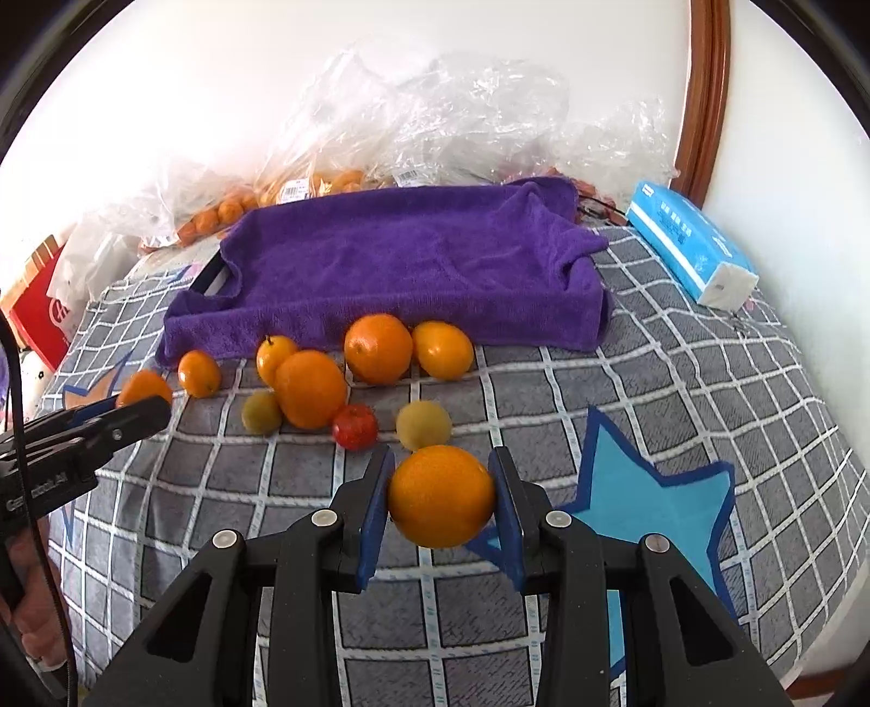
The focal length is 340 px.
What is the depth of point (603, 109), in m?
0.365
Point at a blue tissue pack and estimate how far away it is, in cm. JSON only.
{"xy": [720, 278], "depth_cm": 21.7}
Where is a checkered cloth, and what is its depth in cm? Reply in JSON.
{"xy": [699, 386], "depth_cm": 18.8}
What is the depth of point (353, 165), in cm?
38.2
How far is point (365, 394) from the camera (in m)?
0.197
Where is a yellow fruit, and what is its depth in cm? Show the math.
Location: (421, 423)
Edges: (396, 430), (449, 417)
Size in pixels = sqrt((449 - 396)**2 + (430 - 417)**2) = 55 px
Physical size ~ 2.7 cm
Depth = focal length * physical size / size in pixels = 340 * 2.7 / 55 = 16.7 cm
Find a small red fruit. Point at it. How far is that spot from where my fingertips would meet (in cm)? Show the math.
Where the fingertips would meet: pixel (444, 463), depth ~ 12.9 cm
Small red fruit: pixel (354, 426), depth ~ 16.2 cm
Ahead = object depth - fingertip depth = 16.2 - 12.9 = 3.3 cm
Right of the fingertips ~ -4.4 cm
Down from the fingertips ~ -0.9 cm
Total distance = sqrt(ahead**2 + right**2 + down**2) = sqrt(3.3**2 + (-4.4)**2 + (-0.9)**2) = 5.6 cm
